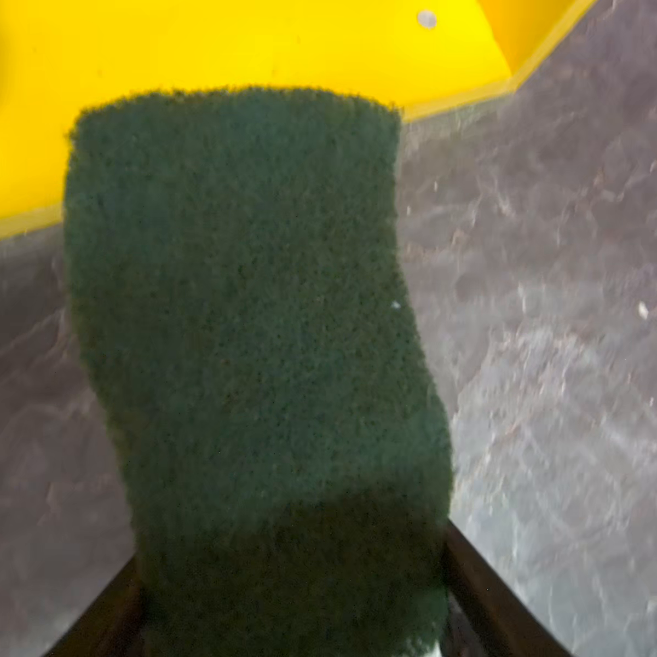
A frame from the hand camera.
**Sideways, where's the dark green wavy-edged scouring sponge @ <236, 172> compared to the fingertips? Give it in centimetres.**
Left: 1.3 centimetres.

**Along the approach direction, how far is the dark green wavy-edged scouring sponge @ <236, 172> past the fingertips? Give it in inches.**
0.5 inches.

